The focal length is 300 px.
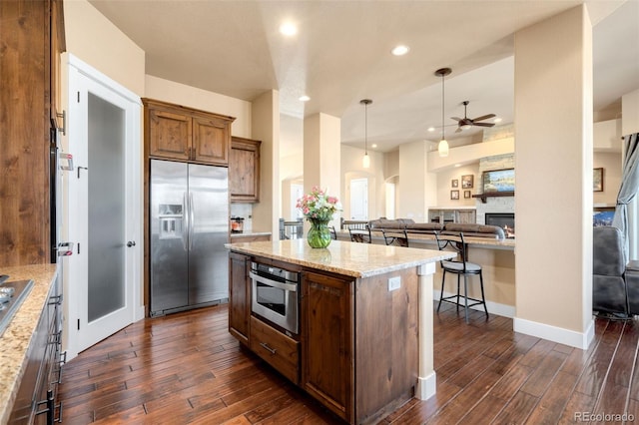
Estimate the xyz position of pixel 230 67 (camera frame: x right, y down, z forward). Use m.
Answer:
(-1.15, -1.88, 3.85)

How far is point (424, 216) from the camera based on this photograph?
349 inches

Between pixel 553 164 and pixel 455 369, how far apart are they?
2103 millimetres

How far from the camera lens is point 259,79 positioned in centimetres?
419

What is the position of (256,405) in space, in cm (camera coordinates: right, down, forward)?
(-41, 125, 192)

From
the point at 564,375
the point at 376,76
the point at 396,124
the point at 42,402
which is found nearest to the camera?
the point at 42,402

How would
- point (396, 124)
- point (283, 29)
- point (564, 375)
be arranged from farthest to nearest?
point (396, 124), point (283, 29), point (564, 375)

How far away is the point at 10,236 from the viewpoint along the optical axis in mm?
1555

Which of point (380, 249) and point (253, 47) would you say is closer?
point (380, 249)

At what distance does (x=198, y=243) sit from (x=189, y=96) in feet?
7.40

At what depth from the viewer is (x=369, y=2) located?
264cm

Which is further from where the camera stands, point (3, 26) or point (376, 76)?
point (376, 76)

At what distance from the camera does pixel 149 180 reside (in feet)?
11.5

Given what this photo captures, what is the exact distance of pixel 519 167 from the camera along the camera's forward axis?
3039 millimetres

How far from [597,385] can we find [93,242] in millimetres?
4269

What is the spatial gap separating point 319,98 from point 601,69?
412 cm

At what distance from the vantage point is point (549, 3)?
8.67 feet

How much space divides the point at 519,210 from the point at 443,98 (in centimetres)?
327

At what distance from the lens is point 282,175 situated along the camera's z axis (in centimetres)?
1138

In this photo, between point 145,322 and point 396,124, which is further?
point 396,124

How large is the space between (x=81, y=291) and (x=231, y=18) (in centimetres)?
290

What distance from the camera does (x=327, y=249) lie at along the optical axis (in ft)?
8.21

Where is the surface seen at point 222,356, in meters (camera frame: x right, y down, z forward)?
(-0.84, 1.25, 2.58)
